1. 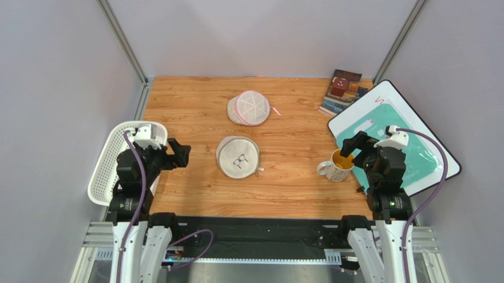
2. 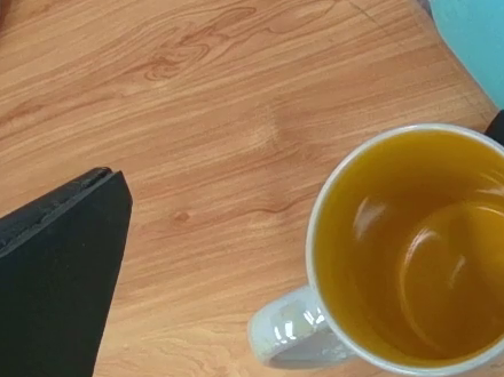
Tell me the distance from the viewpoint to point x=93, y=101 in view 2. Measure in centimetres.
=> 48.1 cm
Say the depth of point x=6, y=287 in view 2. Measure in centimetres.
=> 10.1 cm
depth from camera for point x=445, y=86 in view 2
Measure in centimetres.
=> 38.4 cm
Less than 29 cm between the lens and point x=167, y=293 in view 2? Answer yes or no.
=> no
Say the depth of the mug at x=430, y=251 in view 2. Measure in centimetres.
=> 36.0 cm
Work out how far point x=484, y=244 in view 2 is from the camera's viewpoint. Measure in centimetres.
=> 34.9 cm
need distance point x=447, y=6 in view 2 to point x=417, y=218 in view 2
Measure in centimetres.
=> 10.9 cm
